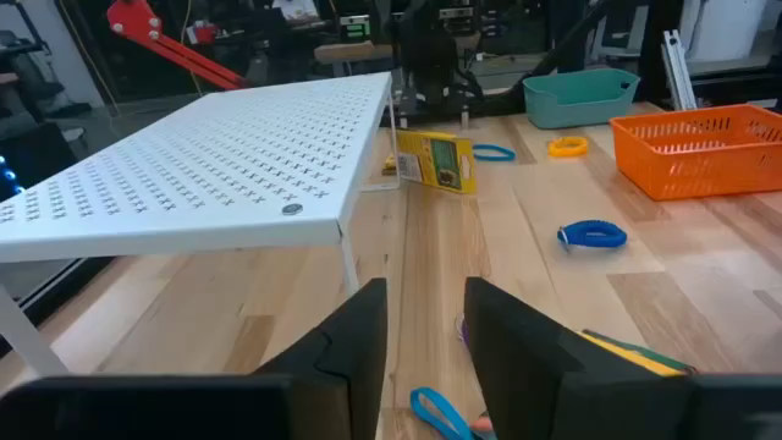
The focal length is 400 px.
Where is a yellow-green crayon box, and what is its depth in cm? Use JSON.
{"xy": [435, 164], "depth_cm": 46.9}
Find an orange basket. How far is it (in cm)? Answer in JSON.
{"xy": [697, 153], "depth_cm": 35.6}
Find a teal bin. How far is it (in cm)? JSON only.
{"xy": [588, 92], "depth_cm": 63.2}
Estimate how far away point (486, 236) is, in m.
0.383
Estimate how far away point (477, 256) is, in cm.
35.8
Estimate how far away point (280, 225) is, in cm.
17.1
